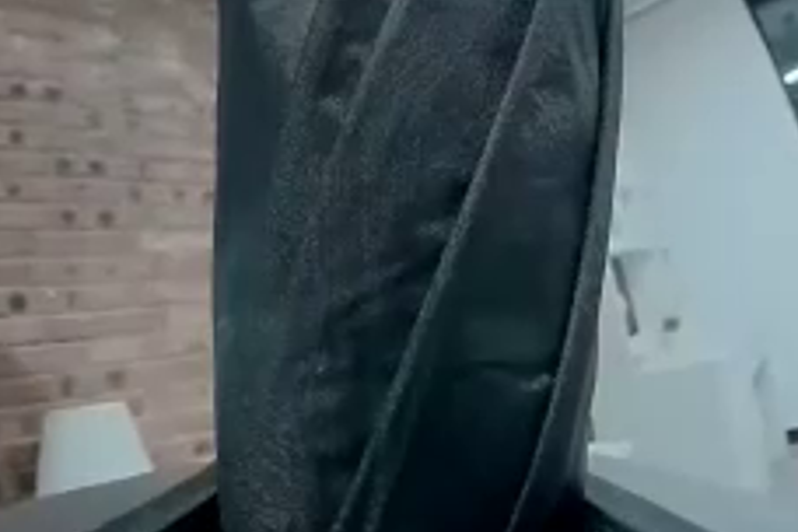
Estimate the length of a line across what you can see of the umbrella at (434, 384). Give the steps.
Real size: about 6.1 cm
Edge pixels: (217, 382), (588, 387)
Size in the image = sqrt((588 - 217)^2 + (387 - 382)^2) = 371 px
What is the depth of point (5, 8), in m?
1.044
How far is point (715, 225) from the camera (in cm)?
252.8
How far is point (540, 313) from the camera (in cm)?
7.8
